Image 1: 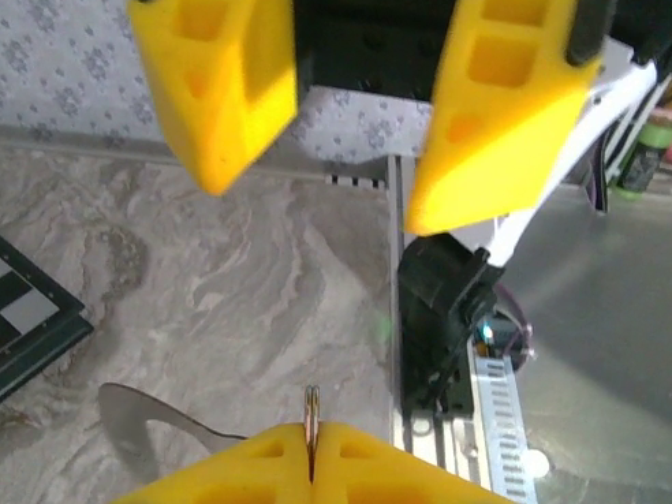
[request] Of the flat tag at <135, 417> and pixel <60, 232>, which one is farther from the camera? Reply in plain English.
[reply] Pixel <60, 232> is further.
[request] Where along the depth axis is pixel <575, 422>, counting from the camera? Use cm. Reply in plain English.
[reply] The camera is 54.0 centimetres from pixel <575, 422>.
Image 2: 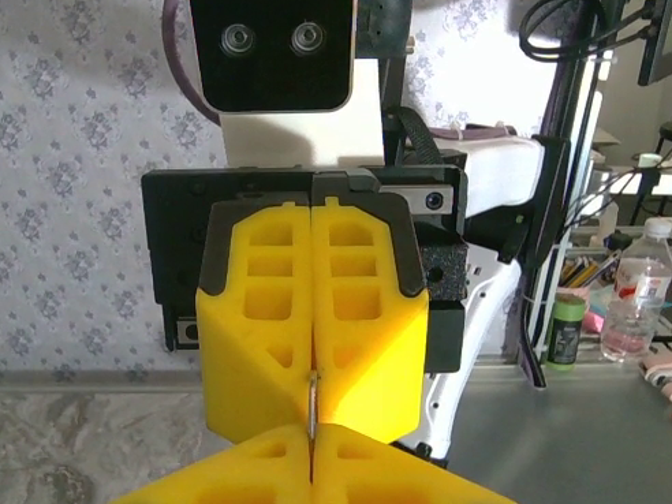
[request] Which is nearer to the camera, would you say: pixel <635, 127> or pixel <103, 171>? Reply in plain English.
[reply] Going with pixel <103, 171>.
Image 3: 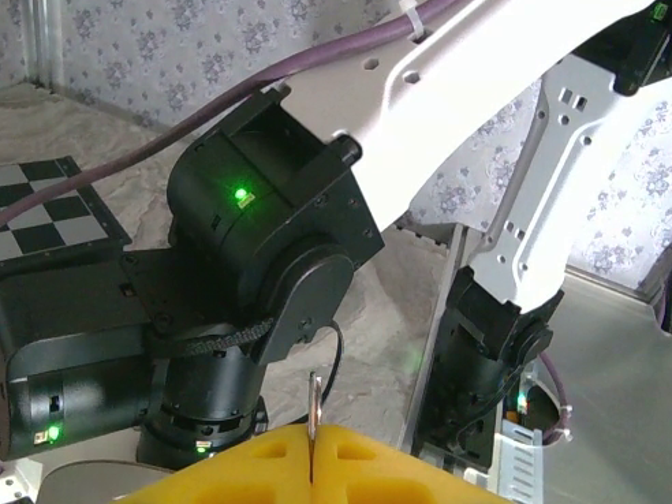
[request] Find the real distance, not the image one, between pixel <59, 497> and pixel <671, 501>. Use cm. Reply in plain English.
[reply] Straight line: 52.2 centimetres.
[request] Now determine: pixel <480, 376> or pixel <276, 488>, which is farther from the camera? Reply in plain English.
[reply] The farther one is pixel <480, 376>.
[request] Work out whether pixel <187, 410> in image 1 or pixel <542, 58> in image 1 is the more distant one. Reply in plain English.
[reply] Farther: pixel <187, 410> in image 1
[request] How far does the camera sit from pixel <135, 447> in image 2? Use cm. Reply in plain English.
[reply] Its depth is about 65.7 centimetres.
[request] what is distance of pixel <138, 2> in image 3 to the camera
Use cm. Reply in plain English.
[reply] Close to 79.2 centimetres.
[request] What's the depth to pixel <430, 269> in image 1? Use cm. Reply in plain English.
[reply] Pixel <430, 269> in image 1 sits about 48.2 centimetres away.
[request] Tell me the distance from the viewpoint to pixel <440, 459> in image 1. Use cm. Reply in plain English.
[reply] Estimated at 50.0 centimetres.
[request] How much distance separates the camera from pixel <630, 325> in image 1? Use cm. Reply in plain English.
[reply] 63.2 centimetres from the camera.
